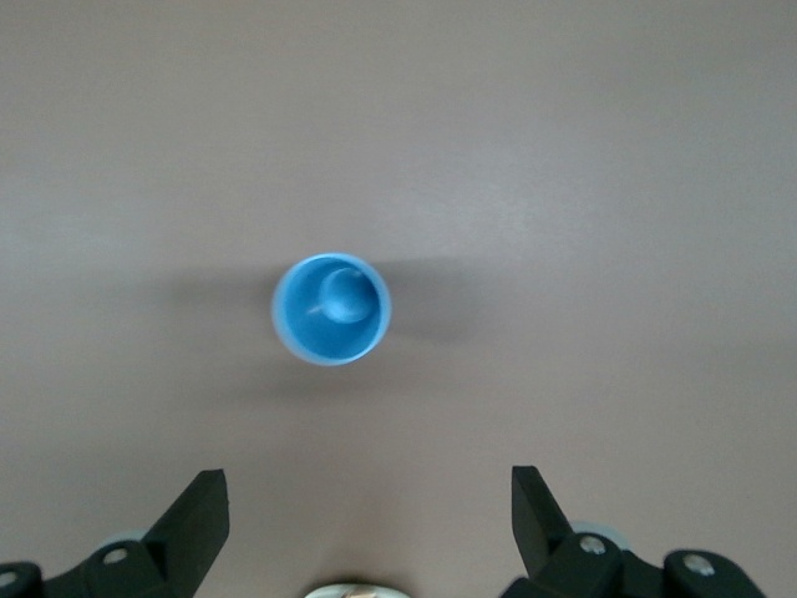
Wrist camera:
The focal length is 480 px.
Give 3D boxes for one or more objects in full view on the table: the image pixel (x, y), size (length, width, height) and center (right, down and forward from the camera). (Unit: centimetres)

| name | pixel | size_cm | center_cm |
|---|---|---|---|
| blue plastic cup | [333, 309] | [8.5, 8.3, 9.4] | [-5.4, 0.4, 40.8] |

